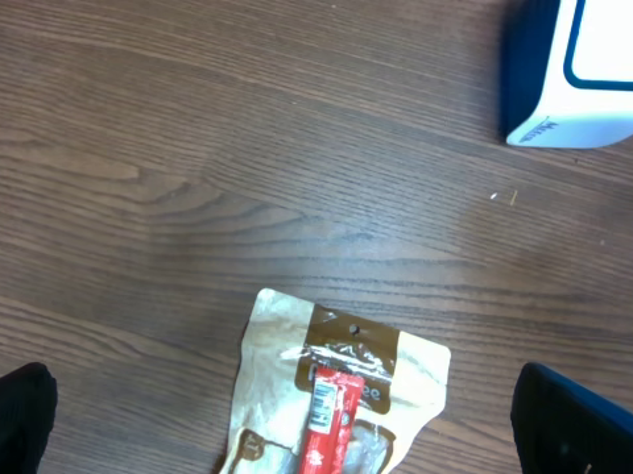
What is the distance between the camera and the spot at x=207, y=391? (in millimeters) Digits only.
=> 320
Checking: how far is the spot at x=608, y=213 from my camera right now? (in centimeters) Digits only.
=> 36.2
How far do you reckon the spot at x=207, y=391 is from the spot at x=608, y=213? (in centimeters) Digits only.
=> 34.7
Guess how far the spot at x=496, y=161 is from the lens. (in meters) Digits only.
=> 0.353
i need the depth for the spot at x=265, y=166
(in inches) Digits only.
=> 13.1
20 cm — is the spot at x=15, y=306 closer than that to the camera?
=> No
